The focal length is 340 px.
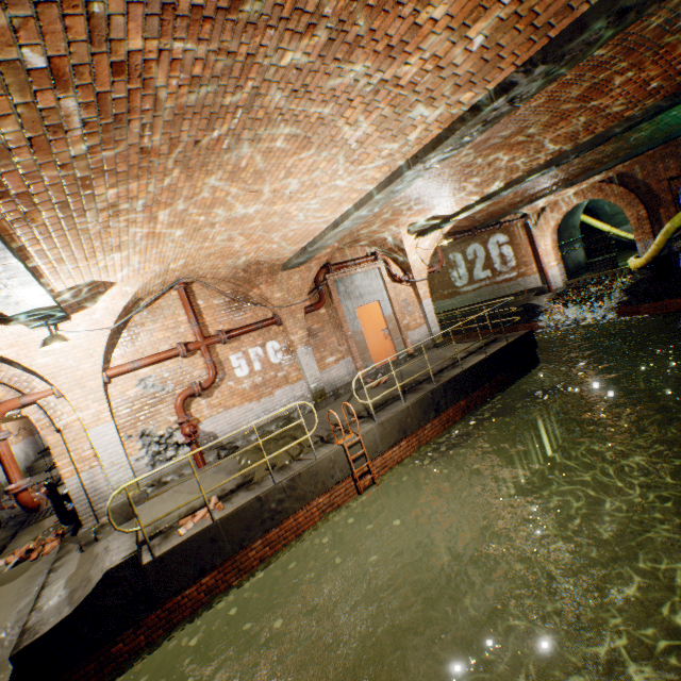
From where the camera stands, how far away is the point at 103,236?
13.7 ft

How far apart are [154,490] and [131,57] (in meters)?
7.94

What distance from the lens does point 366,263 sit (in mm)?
11586

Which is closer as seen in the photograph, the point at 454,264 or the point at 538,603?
the point at 538,603

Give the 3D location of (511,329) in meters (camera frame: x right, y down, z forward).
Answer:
(8.93, -0.58, 17.81)

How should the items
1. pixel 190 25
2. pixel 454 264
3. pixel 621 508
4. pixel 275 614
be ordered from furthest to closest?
pixel 454 264 > pixel 621 508 > pixel 275 614 > pixel 190 25

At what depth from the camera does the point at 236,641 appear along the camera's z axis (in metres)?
6.09

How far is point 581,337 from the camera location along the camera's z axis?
15469mm

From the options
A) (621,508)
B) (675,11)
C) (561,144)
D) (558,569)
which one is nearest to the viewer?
(675,11)

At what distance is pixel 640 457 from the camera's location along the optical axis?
1138 centimetres

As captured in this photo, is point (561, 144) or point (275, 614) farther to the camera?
point (561, 144)

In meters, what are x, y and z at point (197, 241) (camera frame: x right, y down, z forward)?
(-2.47, -1.72, 5.88)

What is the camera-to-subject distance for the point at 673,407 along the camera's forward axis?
1289 centimetres

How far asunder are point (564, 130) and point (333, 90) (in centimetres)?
569

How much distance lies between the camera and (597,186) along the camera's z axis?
14.8m

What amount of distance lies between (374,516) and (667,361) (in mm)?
13381

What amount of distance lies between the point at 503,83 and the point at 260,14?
2.56m

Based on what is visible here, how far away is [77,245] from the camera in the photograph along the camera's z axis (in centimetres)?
402

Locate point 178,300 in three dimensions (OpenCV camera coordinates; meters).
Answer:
(-3.99, -0.98, 8.37)

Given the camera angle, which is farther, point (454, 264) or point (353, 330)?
point (454, 264)

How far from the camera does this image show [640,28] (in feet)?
13.2

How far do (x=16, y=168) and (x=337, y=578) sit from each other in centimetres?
822

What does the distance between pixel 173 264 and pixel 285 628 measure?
7.37m
